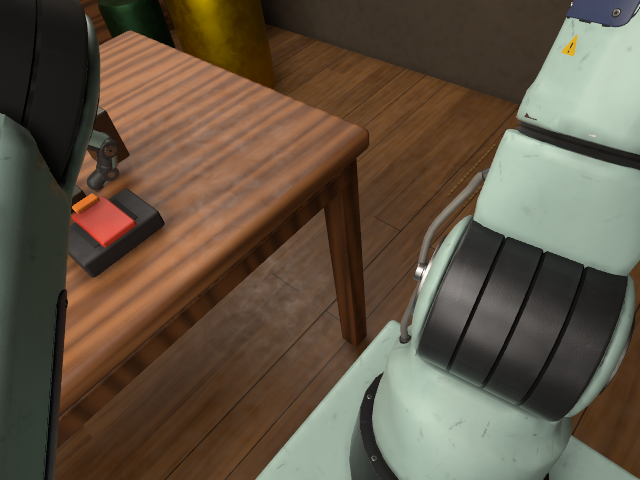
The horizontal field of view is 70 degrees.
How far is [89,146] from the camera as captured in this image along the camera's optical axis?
0.610 m

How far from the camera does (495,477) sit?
0.321 meters

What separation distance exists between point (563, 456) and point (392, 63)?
95.03 inches

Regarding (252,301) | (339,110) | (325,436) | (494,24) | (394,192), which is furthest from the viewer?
(339,110)

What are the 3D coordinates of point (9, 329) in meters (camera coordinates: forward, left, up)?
(0.159, 0.109, -0.031)

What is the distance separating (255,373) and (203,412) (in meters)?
0.188

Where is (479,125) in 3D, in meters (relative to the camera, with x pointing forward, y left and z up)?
(2.099, -0.736, 0.528)

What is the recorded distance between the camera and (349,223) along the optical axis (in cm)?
101.6

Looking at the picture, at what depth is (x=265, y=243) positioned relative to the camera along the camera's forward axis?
0.789 meters

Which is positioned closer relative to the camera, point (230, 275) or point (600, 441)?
point (230, 275)

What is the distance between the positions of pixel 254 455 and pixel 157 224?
0.825 metres

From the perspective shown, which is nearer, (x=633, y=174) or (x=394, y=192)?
(x=633, y=174)

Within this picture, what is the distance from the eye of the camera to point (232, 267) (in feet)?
2.469

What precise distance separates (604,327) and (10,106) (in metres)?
0.306

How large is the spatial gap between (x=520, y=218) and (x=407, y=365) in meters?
0.147

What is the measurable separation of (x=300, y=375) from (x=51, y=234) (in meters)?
1.296

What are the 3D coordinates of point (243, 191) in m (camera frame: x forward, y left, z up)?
(0.793, 0.133, 0.085)

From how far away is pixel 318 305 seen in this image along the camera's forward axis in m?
1.566

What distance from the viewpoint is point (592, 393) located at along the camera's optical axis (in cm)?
26.6

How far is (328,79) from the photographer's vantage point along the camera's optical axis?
2492 millimetres

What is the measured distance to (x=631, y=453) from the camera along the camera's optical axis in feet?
3.859

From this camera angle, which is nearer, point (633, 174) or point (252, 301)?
point (633, 174)

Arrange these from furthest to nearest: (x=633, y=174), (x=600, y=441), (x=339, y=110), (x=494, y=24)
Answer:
(x=339, y=110)
(x=494, y=24)
(x=600, y=441)
(x=633, y=174)
